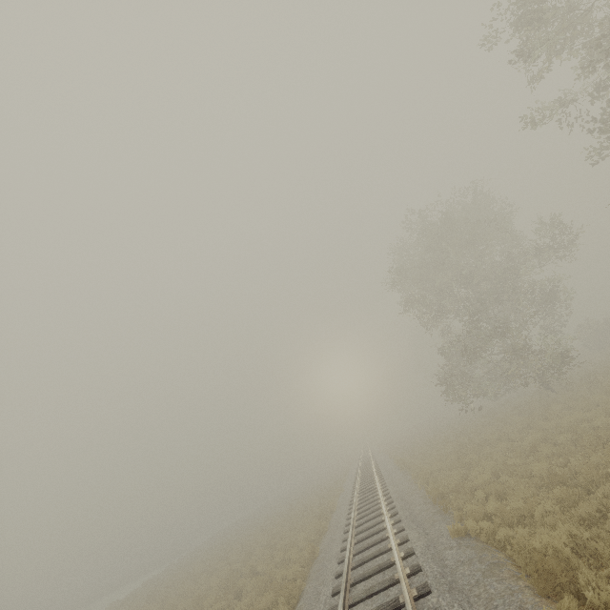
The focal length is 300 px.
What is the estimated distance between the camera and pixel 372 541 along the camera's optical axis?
34.1ft

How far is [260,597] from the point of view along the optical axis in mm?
11703

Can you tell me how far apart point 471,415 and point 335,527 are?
80.5 ft

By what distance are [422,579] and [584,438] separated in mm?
7494

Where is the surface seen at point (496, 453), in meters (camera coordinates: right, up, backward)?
(8.95, -6.94, -14.29)

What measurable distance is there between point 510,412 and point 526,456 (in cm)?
1350

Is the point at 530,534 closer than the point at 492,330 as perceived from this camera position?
Yes

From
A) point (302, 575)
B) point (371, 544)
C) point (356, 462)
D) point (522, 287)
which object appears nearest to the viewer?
point (371, 544)

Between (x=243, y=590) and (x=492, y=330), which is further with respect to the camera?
(x=492, y=330)

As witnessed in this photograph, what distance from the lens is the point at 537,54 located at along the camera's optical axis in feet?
29.5

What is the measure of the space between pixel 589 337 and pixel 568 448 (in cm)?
3040

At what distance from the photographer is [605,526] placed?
6.23 metres

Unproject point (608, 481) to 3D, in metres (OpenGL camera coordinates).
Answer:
(7.62, -4.44, -7.65)

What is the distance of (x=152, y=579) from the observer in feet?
103

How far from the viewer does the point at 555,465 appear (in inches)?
406

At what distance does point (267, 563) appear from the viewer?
15.3 metres

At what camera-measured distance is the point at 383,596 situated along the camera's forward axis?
6961 mm

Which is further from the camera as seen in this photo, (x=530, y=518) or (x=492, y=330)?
(x=492, y=330)

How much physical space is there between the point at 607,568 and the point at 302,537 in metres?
15.5

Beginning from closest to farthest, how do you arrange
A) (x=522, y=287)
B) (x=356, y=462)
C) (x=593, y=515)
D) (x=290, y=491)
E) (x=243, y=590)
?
(x=593, y=515) → (x=243, y=590) → (x=522, y=287) → (x=356, y=462) → (x=290, y=491)

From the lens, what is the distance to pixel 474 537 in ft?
26.6

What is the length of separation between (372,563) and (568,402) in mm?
15031
